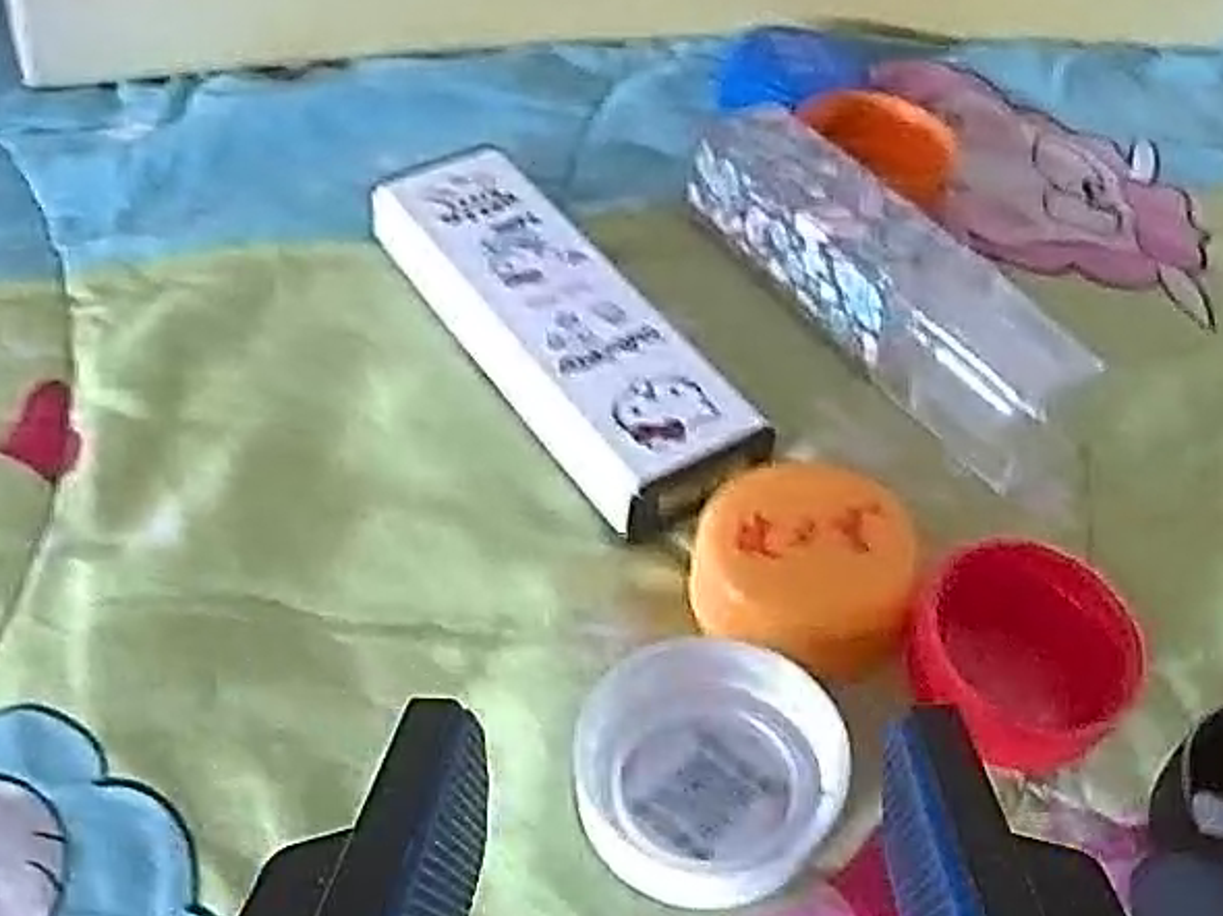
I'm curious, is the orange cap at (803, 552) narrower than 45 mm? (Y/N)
Y
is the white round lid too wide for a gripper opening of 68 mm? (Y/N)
N
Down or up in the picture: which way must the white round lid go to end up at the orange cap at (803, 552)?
up
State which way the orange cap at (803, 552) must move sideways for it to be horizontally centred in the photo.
left
